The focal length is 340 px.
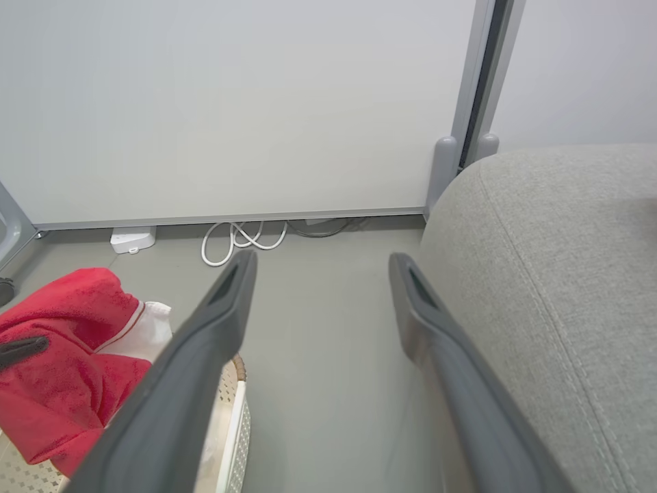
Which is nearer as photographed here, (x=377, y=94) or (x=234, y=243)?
(x=377, y=94)

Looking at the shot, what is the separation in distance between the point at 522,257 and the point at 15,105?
0.822 meters

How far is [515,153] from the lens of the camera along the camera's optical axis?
37.3 cm

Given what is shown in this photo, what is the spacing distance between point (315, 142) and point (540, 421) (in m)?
0.550

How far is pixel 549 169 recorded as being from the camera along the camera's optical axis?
1.053 feet

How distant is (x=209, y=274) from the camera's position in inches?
28.52

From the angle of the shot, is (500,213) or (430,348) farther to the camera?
(500,213)

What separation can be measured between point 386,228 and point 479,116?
316 mm

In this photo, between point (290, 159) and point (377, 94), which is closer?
point (377, 94)

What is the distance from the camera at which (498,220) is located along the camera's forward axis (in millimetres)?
299

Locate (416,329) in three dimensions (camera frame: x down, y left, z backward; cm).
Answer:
(2.0, -2.1, -8.0)

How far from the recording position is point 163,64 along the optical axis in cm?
53.3

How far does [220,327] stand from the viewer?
3.05 inches

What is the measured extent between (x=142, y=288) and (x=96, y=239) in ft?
0.833

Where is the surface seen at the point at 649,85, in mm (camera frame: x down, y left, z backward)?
(-279, -555, -550)

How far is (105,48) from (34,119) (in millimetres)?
216

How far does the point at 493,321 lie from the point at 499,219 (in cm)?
9.7

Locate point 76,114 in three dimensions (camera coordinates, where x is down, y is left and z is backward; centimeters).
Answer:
(-23.9, 45.4, -58.4)

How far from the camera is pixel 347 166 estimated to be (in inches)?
26.09

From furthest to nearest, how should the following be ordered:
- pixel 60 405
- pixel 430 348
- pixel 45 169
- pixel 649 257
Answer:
pixel 45 169 → pixel 60 405 → pixel 649 257 → pixel 430 348

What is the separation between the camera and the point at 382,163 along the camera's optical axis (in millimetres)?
662

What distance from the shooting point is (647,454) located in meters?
0.149

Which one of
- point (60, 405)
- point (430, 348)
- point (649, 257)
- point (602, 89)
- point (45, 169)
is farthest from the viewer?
point (45, 169)
